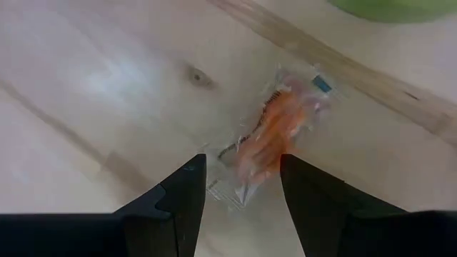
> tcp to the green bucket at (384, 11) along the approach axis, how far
0.8 inches
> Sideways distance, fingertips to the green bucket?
2.4 inches right
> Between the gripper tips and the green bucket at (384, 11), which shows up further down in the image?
the gripper tips
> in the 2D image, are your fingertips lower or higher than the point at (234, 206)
higher
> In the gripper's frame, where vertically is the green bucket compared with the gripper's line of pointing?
2.7 inches up
